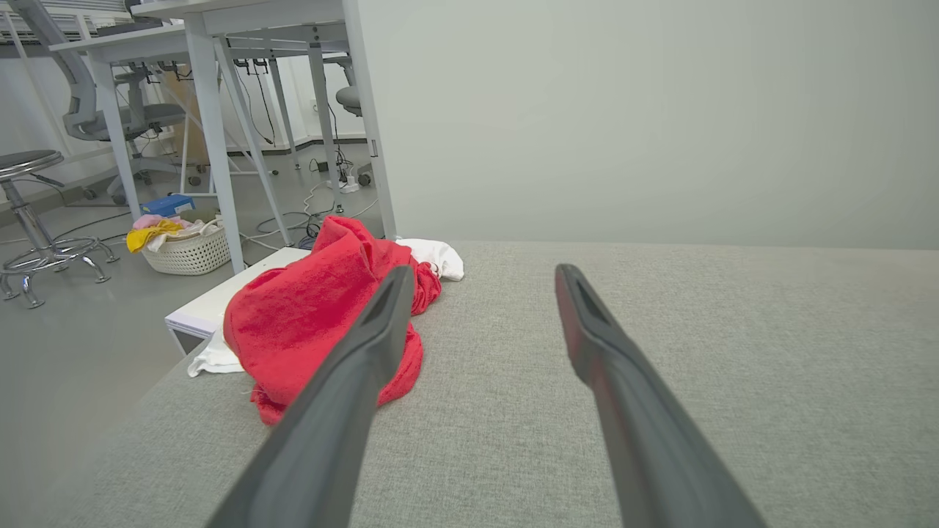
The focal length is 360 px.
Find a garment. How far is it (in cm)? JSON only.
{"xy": [307, 315], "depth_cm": 24.9}
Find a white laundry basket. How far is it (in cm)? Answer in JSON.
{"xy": [187, 246], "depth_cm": 116.4}
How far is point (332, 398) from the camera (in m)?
0.06
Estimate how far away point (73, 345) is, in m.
0.94
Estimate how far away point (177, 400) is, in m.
0.29
